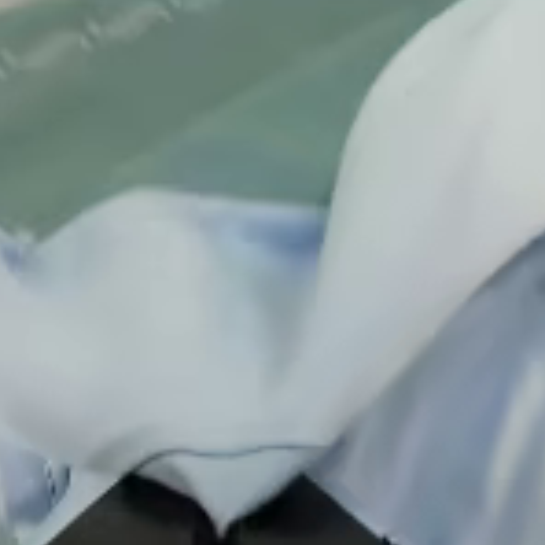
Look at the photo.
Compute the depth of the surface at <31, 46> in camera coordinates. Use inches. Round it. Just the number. 14
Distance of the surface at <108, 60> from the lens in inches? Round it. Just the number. 14
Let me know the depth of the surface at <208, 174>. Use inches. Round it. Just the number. 15
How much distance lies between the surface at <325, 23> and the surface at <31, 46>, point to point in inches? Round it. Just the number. 5
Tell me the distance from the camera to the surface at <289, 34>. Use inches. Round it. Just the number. 15
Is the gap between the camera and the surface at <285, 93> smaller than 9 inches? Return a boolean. False
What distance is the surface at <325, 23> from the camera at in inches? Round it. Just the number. 15
